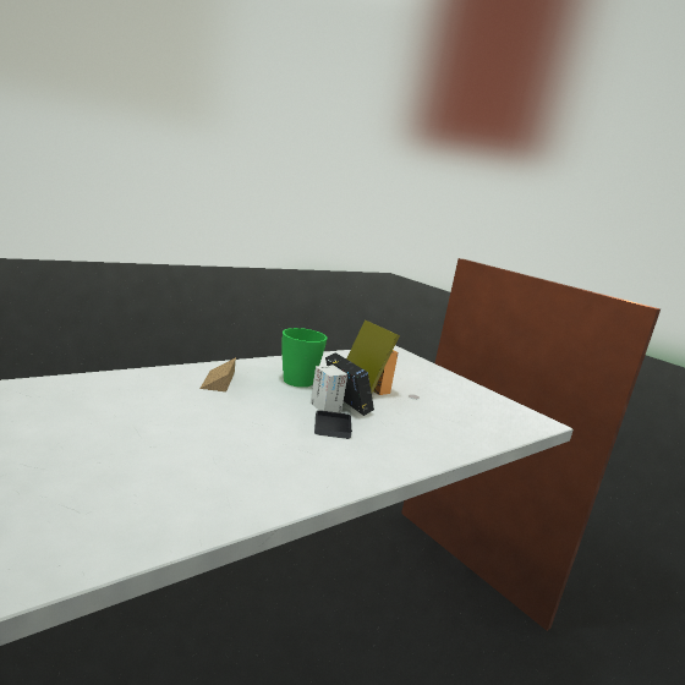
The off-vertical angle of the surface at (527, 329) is 0°.
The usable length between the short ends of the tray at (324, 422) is 68 mm.
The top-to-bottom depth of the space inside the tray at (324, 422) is 8 mm.
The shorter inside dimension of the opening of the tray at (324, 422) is 56 mm.
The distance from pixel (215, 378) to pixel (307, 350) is 182 mm.
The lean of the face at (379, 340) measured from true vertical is 21°.
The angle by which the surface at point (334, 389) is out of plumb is 0°.
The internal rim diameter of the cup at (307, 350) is 84 mm.
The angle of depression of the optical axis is 16°.
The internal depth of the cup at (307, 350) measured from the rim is 100 mm.
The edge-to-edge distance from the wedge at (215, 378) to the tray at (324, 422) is 178 mm.
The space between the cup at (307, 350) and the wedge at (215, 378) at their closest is 93 mm.
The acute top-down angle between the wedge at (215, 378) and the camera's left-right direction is 87°.
